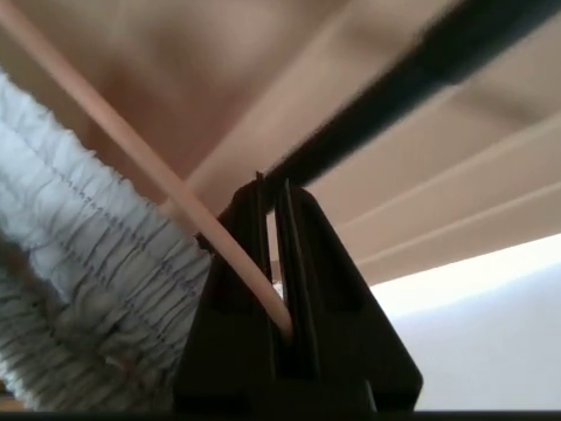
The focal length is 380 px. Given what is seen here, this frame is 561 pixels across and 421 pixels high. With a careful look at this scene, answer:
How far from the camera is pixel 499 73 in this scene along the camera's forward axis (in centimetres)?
47.9

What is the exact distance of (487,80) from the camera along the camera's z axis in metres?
0.487

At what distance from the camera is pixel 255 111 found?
0.438m

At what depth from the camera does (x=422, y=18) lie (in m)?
0.357

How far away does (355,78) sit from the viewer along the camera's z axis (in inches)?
16.68

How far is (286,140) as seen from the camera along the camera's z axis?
1.654 feet

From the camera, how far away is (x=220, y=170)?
1.792ft
